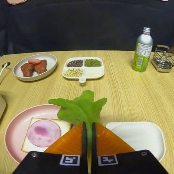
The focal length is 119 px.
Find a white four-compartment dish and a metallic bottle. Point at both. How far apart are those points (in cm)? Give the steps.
White four-compartment dish: at (94, 73), depth ≈ 44.9 cm
Metallic bottle: at (143, 50), depth ≈ 41.1 cm
Gap in the image plane ≈ 21.0 cm
Depth gap = 44.9 - 41.1 = 3.8 cm
Total distance = sqrt(gap in the image plane^2 + depth gap^2) = sqrt(21.0^2 + 3.8^2) = 21.3 cm
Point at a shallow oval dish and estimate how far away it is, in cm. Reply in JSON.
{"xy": [46, 60], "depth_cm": 55.5}
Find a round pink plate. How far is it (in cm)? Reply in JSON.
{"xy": [15, 132], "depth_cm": 21.1}
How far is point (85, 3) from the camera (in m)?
0.560
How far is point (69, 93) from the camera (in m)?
0.370
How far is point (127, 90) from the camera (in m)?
0.378
